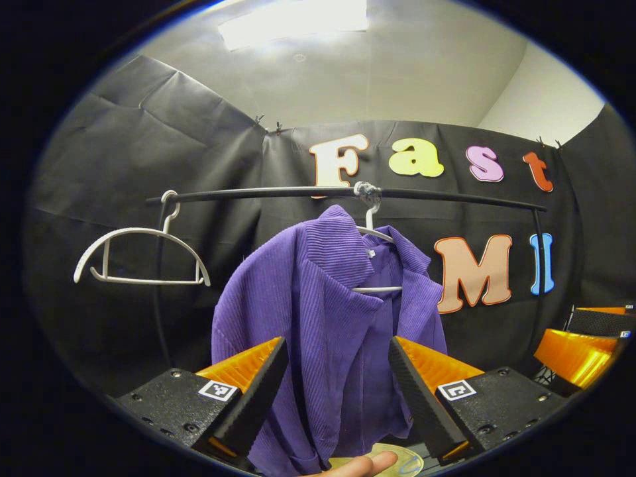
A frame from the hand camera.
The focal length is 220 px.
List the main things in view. Purple jacket, white hangers, black rack, colourful letters, black backdrop, gripper jaws, fingers, ceiling light
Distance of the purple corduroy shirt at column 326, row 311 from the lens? 19.8 cm.
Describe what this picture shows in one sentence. A purple corduroy jacket hangs on a black clothes rack beside an empty white hanger, with colourful letters on a black backdrop behind and a gripper's black and orange jaws in front.
